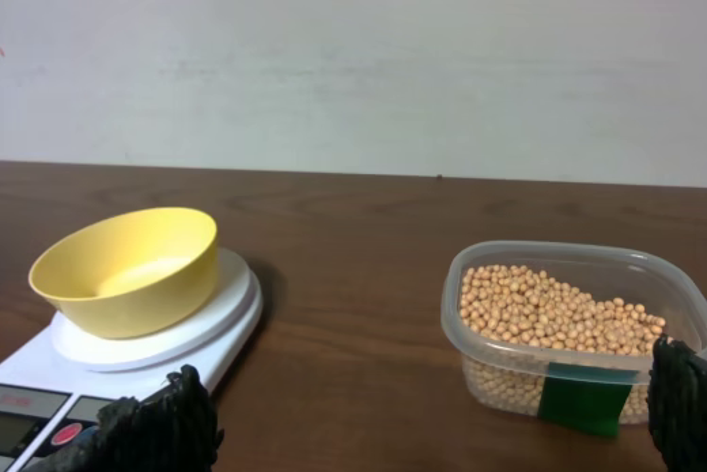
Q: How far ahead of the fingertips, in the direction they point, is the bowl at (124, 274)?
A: That'd be 23.6 cm.
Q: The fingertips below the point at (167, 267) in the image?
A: Yes.
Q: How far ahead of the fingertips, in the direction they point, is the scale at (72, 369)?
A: That'd be 16.1 cm.
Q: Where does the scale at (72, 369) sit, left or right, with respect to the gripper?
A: Easy: left.
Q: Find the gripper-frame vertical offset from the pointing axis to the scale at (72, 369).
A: It's 13.1 cm down.
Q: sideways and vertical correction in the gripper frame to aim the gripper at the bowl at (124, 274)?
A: You'd move 23.5 cm left and 9.8 cm down.
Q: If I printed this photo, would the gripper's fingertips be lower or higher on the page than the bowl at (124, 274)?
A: The gripper's fingertips are lower in the photo.
